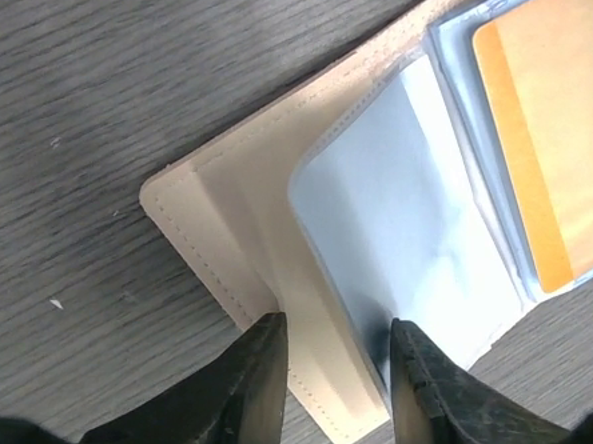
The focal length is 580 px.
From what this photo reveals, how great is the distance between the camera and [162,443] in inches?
2.76

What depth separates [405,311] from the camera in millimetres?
156

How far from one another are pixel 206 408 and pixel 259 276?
6.3cm

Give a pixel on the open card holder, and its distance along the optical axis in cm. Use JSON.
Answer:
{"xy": [227, 218], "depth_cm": 13.9}

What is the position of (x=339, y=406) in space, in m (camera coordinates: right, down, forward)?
(0.013, 0.055, 0.169)

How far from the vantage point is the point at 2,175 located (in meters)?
0.121

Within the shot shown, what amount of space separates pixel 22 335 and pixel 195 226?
46 mm

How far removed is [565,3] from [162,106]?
3.77 inches

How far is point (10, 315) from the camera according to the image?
5.16 inches

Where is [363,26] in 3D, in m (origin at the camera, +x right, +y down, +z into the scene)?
(0.016, -0.045, 0.135)

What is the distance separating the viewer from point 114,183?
0.129m

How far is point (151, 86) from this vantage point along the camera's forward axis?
0.408ft

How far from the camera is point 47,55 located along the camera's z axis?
11.6cm

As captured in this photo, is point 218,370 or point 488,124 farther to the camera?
point 488,124

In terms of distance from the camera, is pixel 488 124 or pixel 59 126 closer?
pixel 59 126

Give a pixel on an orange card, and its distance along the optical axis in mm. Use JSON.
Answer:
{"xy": [554, 138], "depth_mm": 147}

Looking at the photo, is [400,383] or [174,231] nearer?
[400,383]

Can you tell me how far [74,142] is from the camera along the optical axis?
123 mm

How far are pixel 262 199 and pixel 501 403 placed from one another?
0.075 meters

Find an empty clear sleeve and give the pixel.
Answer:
[401, 224]
